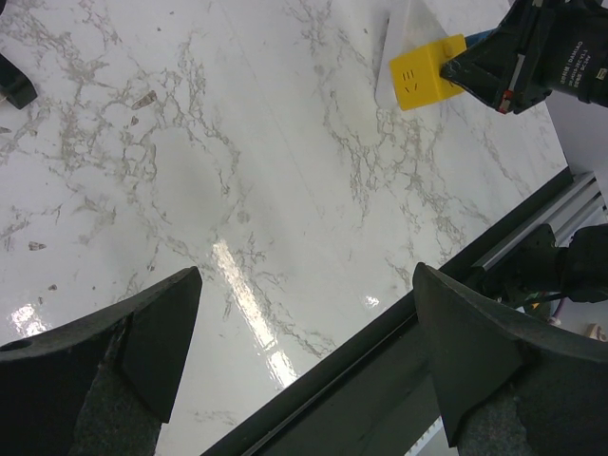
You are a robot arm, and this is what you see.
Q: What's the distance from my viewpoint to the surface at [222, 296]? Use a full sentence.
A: The photo places the surface at [222, 296] at a depth of 342 millimeters.
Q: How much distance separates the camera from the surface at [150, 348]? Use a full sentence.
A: Along the camera's viewing axis, the surface at [150, 348] is 104 millimeters out.
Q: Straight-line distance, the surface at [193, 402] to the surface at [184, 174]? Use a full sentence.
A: The surface at [193, 402] and the surface at [184, 174] sit about 201 millimeters from each other.
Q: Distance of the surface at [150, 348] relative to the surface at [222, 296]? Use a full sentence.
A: The direct distance between the surface at [222, 296] and the surface at [150, 348] works out to 242 millimeters.
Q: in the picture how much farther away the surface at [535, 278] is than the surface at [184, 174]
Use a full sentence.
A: The front-to-back separation from the surface at [184, 174] back to the surface at [535, 278] is 172 millimeters.
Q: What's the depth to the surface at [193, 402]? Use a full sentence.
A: The surface at [193, 402] appears at a camera distance of 320 millimeters.
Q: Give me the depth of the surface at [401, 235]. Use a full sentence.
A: In this image, the depth of the surface at [401, 235] is roughly 453 millimeters.
